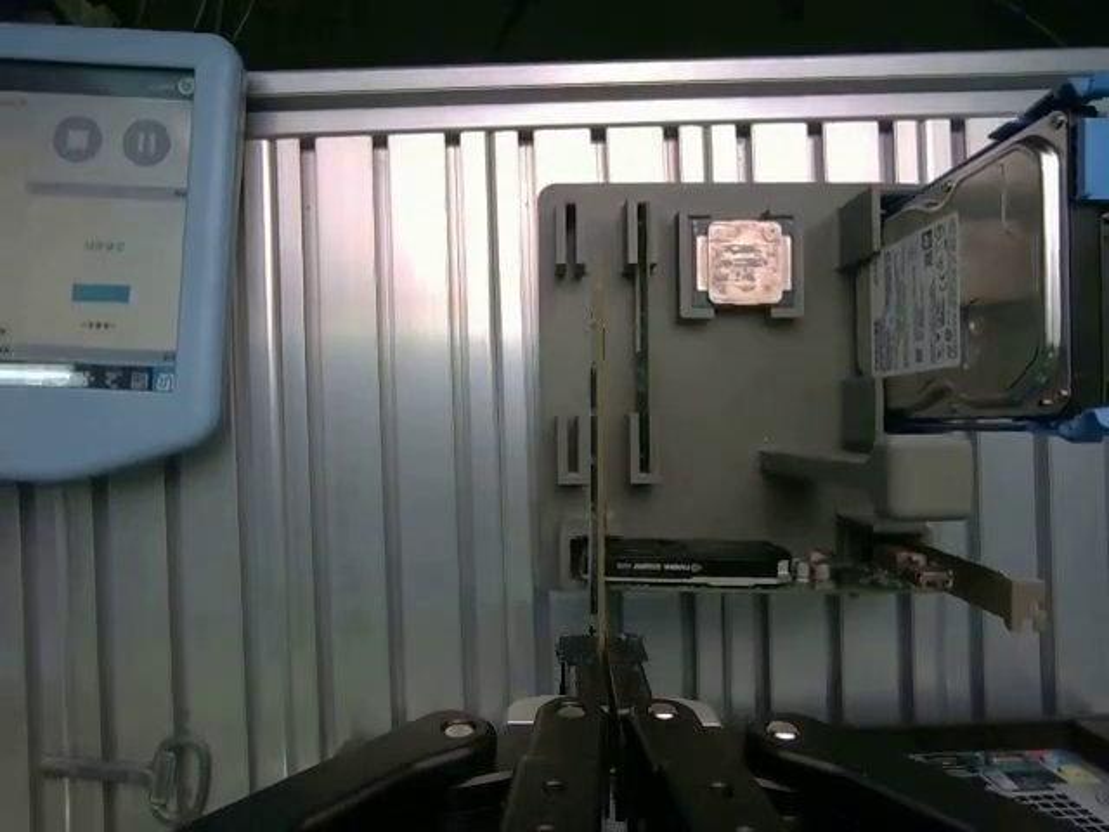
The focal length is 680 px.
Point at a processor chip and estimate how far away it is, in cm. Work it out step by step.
Position in the image: (749, 260)
Endpoints: (747, 221), (747, 304)
Apparent size = 304 - 221 = 83 px
Real size ≈ 4.3 cm
Distance = focal length * real size / apparent size = 680 * 4.3 / 83 = 35.2 cm
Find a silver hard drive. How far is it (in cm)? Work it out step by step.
Position in the image: (967, 281)
Endpoints: (969, 162), (970, 422)
Apparent size = sqrt((970 - 969)^2 + (422 - 162)^2) = 260 px
Real size ≈ 10.1 cm
Distance = focal length * real size / apparent size = 680 * 10.1 / 260 = 26.4 cm
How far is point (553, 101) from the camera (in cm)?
37.1
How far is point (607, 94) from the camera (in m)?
0.372
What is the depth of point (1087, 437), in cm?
21.5
